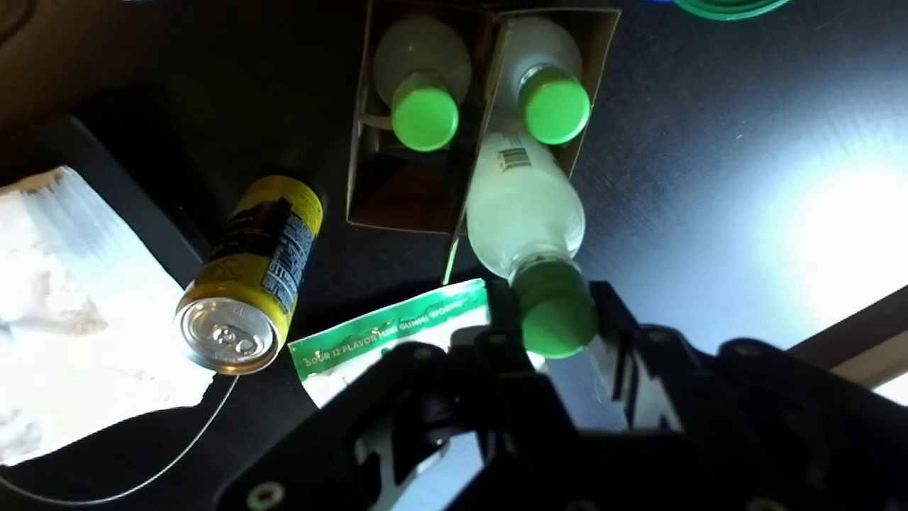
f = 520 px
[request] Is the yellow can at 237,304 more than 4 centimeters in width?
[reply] Yes.
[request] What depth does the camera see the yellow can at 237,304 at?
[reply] That's 26.6 centimeters.
